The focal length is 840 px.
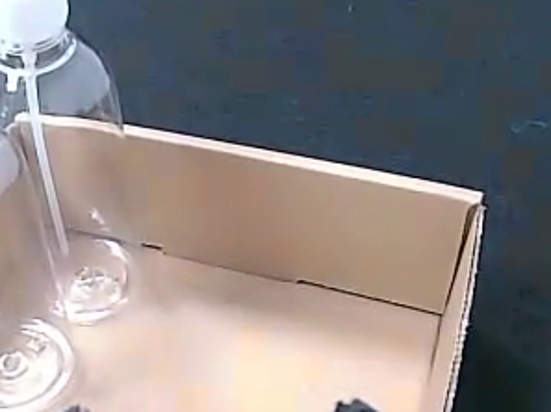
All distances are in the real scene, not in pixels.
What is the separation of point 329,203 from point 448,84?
126mm

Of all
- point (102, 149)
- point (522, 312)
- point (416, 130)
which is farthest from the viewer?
point (416, 130)

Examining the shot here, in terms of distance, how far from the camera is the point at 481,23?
386mm

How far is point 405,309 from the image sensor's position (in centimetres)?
27.1

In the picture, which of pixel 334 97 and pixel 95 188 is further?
pixel 334 97

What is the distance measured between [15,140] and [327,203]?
0.093 m

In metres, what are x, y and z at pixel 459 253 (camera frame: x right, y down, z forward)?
(0.052, 0.014, 0.252)

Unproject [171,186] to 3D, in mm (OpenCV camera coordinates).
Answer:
(-33, -6, 265)

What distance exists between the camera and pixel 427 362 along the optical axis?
0.846 ft

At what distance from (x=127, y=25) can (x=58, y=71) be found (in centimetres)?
18.9

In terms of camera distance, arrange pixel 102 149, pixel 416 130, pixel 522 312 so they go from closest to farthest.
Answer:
pixel 102 149 → pixel 522 312 → pixel 416 130

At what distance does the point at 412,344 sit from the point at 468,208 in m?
0.048

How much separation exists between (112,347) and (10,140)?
8.2 cm

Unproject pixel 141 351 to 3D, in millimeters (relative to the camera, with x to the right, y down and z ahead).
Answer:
(-41, 45, 258)

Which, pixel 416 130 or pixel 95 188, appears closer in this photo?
pixel 95 188

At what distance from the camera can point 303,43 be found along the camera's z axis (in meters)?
0.379

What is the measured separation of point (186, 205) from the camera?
269mm

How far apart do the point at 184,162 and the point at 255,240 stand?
0.035 metres

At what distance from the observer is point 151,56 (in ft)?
1.226

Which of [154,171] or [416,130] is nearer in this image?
[154,171]

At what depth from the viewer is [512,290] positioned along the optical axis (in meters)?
0.279

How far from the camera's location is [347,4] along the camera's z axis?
15.71 inches

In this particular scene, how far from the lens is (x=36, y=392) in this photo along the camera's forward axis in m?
0.243
